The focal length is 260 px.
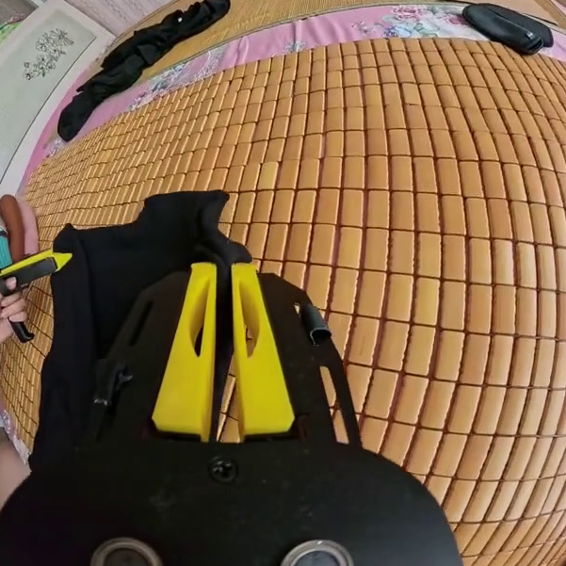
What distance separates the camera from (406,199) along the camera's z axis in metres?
0.238

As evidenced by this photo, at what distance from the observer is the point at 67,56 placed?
0.693 meters

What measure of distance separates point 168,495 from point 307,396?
0.043 meters

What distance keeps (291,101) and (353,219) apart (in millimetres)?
203

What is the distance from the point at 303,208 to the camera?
0.888 feet

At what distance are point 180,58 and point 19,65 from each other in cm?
101.4

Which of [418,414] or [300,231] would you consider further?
[300,231]

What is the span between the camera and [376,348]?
0.219m

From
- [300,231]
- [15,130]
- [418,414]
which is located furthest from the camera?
[15,130]

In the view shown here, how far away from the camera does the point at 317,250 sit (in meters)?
0.256

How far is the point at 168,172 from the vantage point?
358 mm

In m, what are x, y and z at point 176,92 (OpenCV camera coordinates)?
(-0.198, -0.387, 0.419)

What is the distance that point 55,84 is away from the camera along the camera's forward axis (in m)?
0.705

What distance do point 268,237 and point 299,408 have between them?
22.6cm

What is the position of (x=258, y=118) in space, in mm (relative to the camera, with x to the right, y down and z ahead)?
(-25, -229, 326)

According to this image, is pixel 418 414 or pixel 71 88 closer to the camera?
pixel 418 414

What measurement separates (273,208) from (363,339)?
161mm

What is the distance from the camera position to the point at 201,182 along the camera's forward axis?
12.91 inches

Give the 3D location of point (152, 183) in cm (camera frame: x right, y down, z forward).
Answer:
(-20.5, -16.1, 36.7)

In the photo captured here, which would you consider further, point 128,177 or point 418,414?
point 128,177

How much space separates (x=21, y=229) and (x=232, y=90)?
1.914 feet

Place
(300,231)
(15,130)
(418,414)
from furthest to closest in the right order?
(15,130)
(300,231)
(418,414)

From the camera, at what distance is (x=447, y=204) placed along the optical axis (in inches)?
8.80
